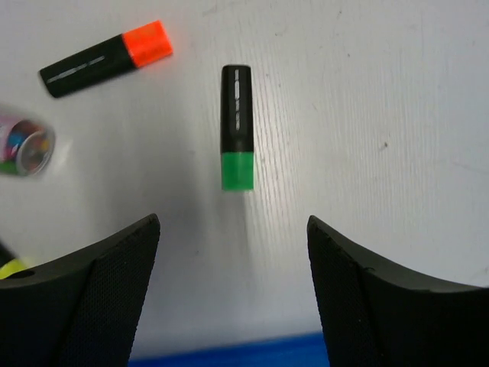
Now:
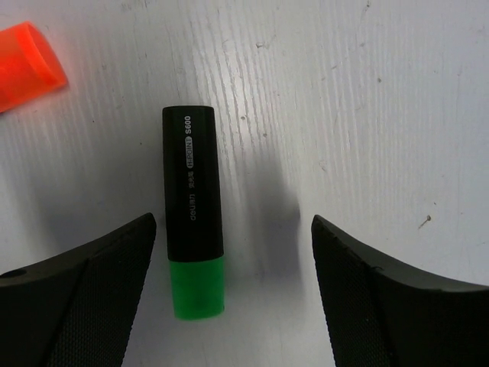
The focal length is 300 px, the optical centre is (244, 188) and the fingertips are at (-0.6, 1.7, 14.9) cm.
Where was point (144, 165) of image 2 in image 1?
[211, 101]
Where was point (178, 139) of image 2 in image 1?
[231, 82]
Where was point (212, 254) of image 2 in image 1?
[247, 148]
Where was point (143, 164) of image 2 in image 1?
[209, 100]
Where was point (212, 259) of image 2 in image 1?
[247, 151]
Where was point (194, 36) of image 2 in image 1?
[241, 29]
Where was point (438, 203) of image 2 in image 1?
[391, 135]
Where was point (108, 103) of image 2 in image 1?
[193, 64]
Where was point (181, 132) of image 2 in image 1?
[232, 79]
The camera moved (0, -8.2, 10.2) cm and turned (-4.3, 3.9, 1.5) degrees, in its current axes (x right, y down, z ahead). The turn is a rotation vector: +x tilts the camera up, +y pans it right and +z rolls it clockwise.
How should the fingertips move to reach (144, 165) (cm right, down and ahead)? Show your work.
Match in image 1: (211, 101)
Lens distortion: small
Corrected for the turn = (211, 101) rotated by (4.3, -3.9, -1.5) degrees = (186, 76)
Shift in y = 76 − 165 = -89 px
Pixels from centre = 76 − 188 = -112 px
Depth = (focal length × move down − pixels from centre × move ahead) / shift = (300 × (-8.2) − (-112) × 10.2) / (-89) = (-2460 − (-1142.4)) / (-89) = -1317.6 / (-89) = 14.8 cm
Right of the camera = (x − centre x) × depth / focal length = (144 − 244) × 14.8 / 300 = -4.9 cm
Down from the camera = (y − centre y) × depth / focal length = (165 − 188) × 14.8 / 300 = -1.1 cm
Offset = (right, down, depth) − fingertips = (-4.9, -1.1, 14.8) − (-0.6, 1.7, 14.9) = (-4.3, -2.8, -0.1) cm
Between the fingers? no
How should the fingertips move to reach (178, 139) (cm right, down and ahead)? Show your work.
Match in image 1: (231, 82)
Lens distortion: small
Corrected for the turn = (231, 82) rotated by (4.3, -3.9, -1.5) degrees = (207, 56)
Shift in y = 56 − 139 = -83 px
Pixels from centre = 56 − 188 = -132 px
Depth = (focal length × move down − pixels from centre × move ahead) / shift = (300 × (-8.2) − (-132) × 10.2) / (-83) = (-2460 − (-1346.4)) / (-83) = -1113.6 / (-83) = 13.4 cm
Right of the camera = (x − centre x) × depth / focal length = (178 − 244) × 13.4 / 300 = -2.9 cm
Down from the camera = (y − centre y) × depth / focal length = (139 − 188) × 13.4 / 300 = -2.2 cm
Offset = (right, down, depth) − fingertips = (-2.9, -2.2, 13.4) − (-0.6, 1.7, 14.9) = (-2.3, -3.9, -1.5) cm
Between the fingers? no
